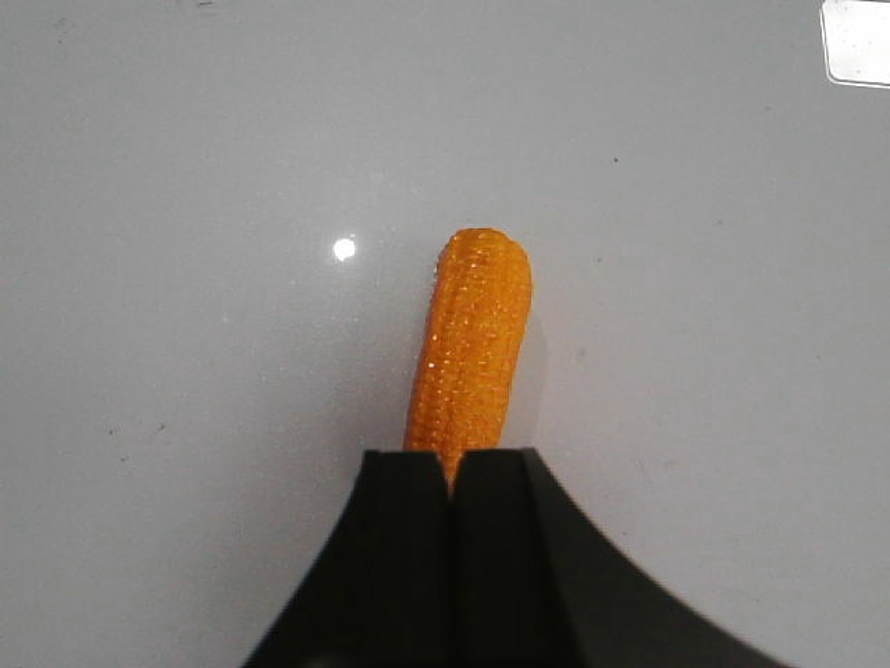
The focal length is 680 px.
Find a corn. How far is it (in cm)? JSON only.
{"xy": [480, 305], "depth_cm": 29.2}
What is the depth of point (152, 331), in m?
0.341
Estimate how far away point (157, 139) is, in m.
0.395
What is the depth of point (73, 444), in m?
0.318
